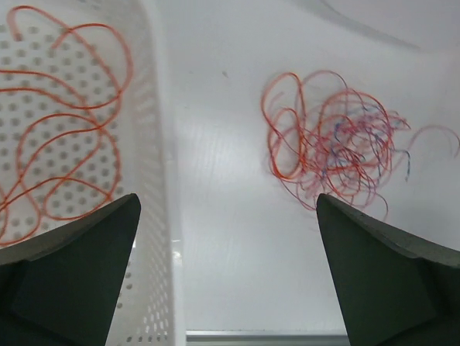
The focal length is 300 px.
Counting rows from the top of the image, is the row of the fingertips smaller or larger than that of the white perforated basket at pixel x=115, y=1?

Larger.

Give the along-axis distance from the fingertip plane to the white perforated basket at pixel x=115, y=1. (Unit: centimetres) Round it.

15 centimeters.

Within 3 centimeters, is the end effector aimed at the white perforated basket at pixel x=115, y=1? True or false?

False.

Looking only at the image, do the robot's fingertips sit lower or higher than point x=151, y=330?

Higher.

